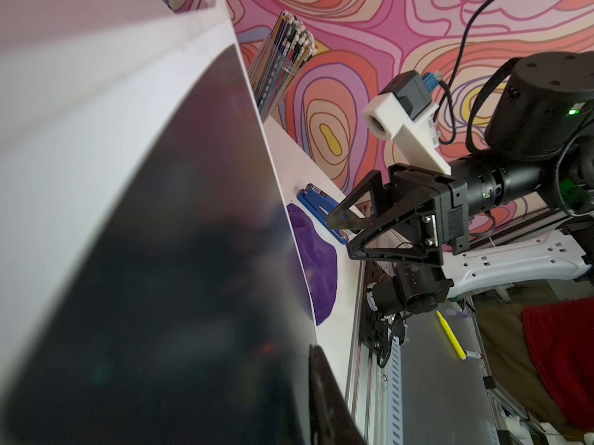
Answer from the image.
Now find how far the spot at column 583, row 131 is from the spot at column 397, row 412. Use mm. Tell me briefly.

Around 431mm, point to point.

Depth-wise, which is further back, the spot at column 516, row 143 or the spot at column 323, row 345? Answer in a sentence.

It would be the spot at column 323, row 345.

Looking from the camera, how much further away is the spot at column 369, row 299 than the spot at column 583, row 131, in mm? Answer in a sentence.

It's 290mm farther away.

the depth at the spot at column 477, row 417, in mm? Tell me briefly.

Roughly 591mm from the viewpoint.

